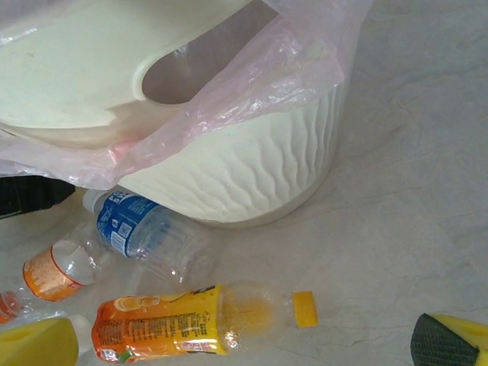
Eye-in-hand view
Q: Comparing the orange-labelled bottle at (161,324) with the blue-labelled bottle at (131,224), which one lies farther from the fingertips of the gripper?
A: The blue-labelled bottle
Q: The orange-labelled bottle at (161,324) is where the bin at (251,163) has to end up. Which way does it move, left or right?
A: Left
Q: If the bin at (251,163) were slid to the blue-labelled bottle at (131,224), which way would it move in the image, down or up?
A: Down
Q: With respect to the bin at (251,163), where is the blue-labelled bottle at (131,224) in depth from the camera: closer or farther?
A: Farther
